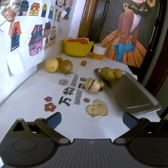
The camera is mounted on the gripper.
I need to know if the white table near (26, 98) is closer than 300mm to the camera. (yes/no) yes
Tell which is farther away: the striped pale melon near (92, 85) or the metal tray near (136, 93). the metal tray
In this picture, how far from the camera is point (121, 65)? about 641mm
